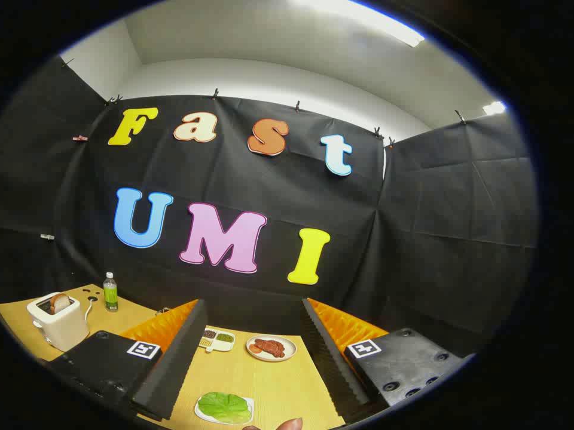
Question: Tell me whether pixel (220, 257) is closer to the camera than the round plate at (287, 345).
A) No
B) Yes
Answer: A)

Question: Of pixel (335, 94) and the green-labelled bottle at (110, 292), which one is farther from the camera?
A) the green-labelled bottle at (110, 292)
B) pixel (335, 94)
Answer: B)

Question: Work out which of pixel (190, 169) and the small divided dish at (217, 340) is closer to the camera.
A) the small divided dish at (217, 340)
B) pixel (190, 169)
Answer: A)

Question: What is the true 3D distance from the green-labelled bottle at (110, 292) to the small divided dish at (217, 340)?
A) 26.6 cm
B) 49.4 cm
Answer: B)

